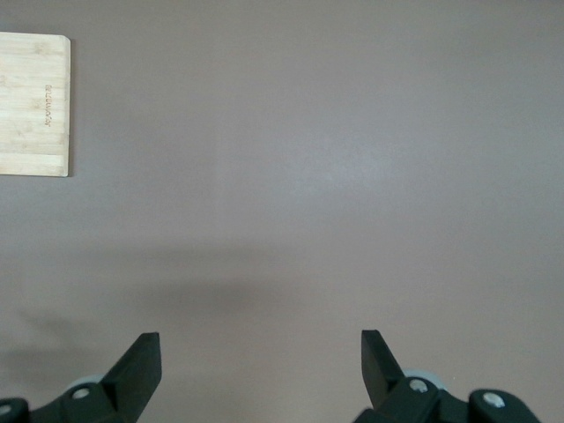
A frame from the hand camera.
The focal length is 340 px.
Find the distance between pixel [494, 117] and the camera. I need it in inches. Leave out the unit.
23.4
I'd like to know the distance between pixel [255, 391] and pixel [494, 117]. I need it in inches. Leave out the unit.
25.5
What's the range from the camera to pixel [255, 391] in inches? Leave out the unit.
24.2
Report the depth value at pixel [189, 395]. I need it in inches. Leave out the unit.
24.2
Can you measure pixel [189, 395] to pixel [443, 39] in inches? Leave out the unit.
30.6
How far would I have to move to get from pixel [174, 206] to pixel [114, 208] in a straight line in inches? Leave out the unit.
4.3
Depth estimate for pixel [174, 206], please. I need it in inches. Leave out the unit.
23.7
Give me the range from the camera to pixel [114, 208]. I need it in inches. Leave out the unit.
23.7
